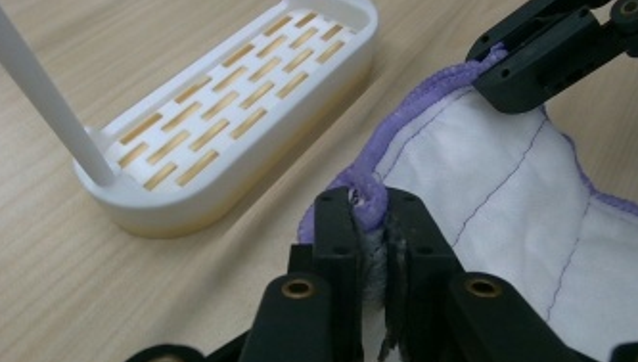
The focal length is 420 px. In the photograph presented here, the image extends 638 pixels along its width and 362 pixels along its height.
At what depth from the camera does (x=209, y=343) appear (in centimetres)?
14.7

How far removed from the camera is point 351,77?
21.0cm

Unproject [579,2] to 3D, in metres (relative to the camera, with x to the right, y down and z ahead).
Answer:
(0.086, -0.059, 0.135)

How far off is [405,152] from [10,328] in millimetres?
151

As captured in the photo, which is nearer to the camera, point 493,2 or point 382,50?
point 382,50

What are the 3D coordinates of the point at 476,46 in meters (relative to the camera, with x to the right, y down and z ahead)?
(0.054, -0.046, 0.143)

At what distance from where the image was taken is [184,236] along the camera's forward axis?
171 millimetres

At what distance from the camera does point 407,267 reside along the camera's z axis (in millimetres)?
76

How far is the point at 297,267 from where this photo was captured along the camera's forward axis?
0.083 meters

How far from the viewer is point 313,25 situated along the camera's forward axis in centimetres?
23.2

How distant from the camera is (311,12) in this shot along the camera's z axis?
0.782 ft

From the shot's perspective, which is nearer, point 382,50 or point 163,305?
point 163,305

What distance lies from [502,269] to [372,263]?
2.66 inches

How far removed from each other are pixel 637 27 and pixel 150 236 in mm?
179

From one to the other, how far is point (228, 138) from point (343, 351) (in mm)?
126

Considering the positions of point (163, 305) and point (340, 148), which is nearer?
point (163, 305)

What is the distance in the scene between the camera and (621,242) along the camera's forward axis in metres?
0.161

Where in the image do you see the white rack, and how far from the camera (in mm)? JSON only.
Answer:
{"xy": [232, 106], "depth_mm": 196}
